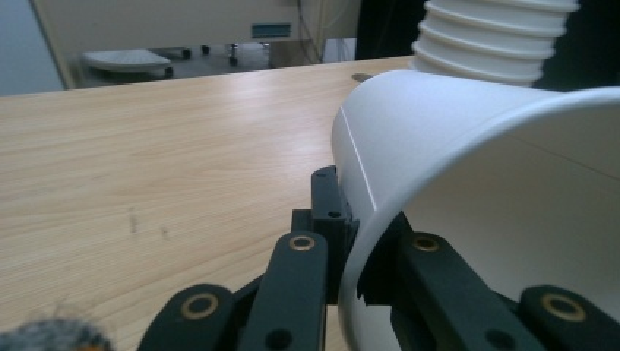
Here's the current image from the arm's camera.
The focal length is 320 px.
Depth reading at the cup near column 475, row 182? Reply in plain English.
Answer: Somewhere near 15.7 centimeters.
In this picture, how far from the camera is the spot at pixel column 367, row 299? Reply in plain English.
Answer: Close to 8.3 centimeters.
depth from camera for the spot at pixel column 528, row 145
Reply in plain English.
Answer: I'd estimate 12.5 centimeters.
